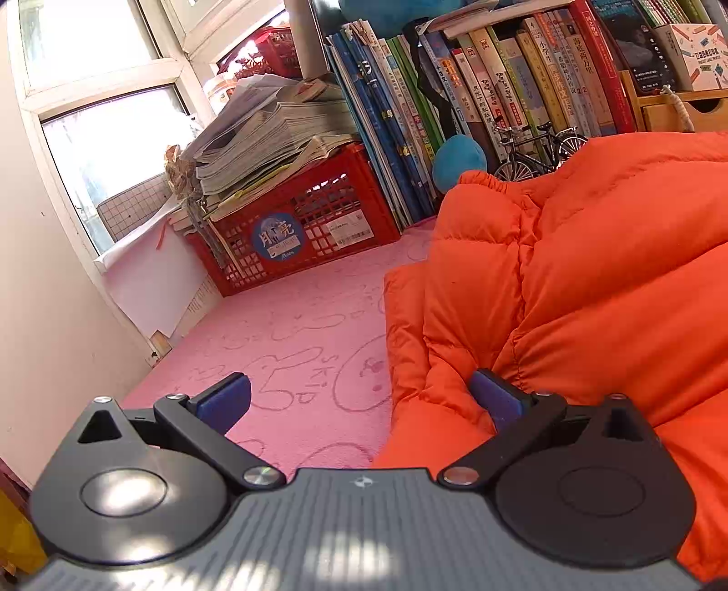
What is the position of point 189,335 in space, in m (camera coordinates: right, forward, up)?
(-0.284, 0.504, -0.067)

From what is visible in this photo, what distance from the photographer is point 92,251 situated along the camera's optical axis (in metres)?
0.407

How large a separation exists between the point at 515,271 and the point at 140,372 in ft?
1.736

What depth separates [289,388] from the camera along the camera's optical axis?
0.248 m

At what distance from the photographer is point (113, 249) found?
1.351 ft

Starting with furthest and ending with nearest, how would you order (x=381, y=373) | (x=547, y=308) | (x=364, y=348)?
1. (x=364, y=348)
2. (x=381, y=373)
3. (x=547, y=308)

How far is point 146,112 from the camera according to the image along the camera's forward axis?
0.534m

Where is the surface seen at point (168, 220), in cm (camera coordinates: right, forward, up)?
(-35.2, 53.0, 13.3)

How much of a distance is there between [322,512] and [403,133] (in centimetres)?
41.6

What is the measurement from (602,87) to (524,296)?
384mm

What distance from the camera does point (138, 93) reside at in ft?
1.678

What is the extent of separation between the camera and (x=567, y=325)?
4.35 inches

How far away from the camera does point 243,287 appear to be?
58.2 cm

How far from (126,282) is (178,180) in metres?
0.190

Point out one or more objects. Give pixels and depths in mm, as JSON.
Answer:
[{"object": "orange puffer jacket", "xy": [583, 282], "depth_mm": 107}, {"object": "red crate", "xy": [300, 227], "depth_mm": 485}, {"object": "pink mat", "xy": [296, 337], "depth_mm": 319}]

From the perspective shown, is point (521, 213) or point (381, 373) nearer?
point (521, 213)

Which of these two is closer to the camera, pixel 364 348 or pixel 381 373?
pixel 381 373

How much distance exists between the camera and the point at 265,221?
1.636 ft
